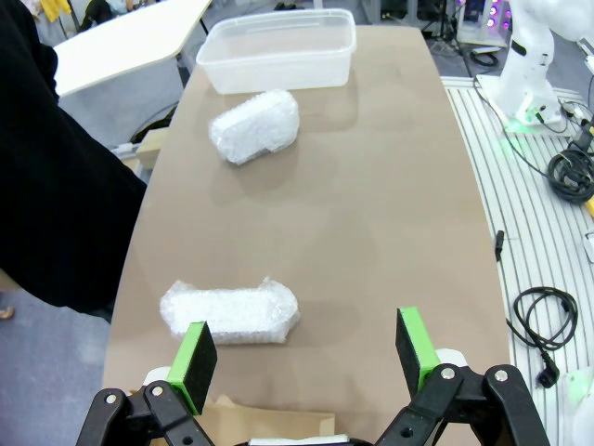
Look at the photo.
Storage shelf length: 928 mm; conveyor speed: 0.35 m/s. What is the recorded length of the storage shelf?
The recorded length is 928 mm.
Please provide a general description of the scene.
A tabletop with a brown surface holds two items covered in bubble wrap and a clear plastic container. A gripper with black fingers reaches in from the bottom of the view. To the right, a white robotic arm and coiled black cables rest on a ribbed, light-coloured surface.
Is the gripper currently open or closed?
The gripper is open.
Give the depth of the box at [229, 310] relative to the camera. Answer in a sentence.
The range from the camera to the box at [229, 310] is 38.1 cm.
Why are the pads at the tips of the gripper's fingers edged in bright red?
They are edged in green, not red.
